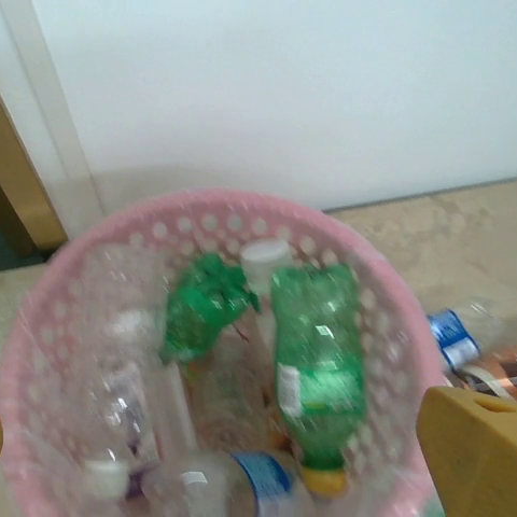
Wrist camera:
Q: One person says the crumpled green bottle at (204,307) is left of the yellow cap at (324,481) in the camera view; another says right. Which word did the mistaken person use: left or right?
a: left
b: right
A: b
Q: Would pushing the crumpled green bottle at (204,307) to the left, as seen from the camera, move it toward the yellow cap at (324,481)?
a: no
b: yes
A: a
